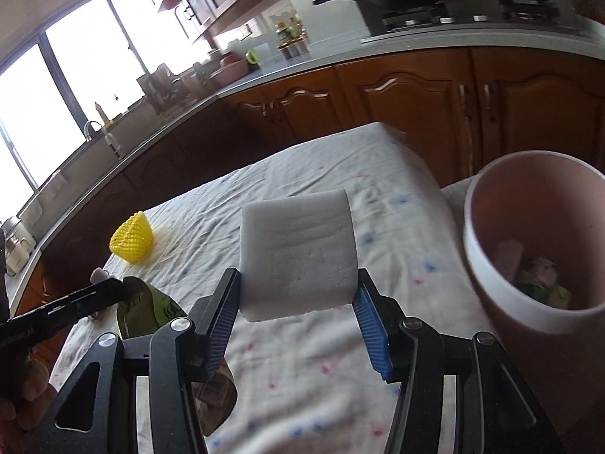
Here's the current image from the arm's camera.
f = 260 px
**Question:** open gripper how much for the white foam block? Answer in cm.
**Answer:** 5.2

